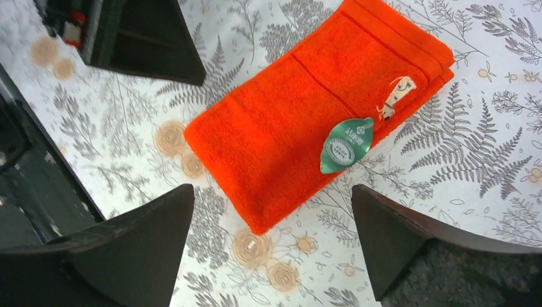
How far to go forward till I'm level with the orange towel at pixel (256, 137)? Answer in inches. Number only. 4.3
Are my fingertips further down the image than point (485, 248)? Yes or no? No.
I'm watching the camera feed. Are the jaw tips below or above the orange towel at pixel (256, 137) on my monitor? Below.
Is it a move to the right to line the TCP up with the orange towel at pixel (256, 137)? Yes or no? No.
